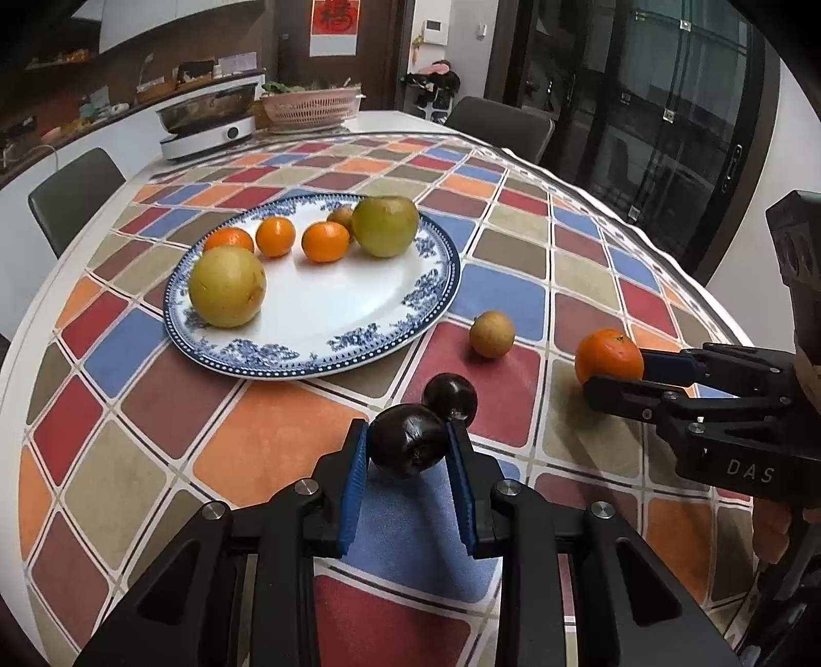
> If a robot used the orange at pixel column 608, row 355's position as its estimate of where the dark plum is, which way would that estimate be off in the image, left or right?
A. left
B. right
B
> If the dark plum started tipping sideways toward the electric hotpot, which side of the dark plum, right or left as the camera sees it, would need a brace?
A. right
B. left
B
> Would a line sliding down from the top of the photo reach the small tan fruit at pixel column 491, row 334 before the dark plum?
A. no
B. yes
B
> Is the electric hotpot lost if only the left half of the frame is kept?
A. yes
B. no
B
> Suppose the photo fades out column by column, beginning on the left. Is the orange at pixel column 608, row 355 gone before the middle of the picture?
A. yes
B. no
B
